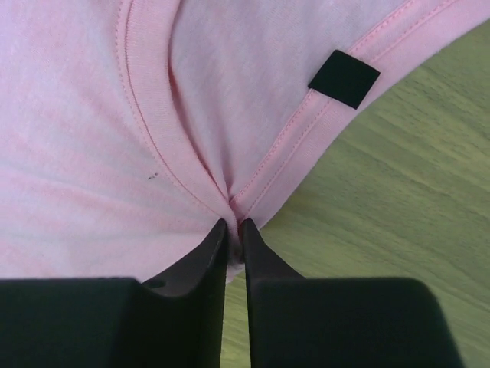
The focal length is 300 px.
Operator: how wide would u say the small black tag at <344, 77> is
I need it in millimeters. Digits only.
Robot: 21
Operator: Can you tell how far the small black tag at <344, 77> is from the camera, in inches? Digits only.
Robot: 5
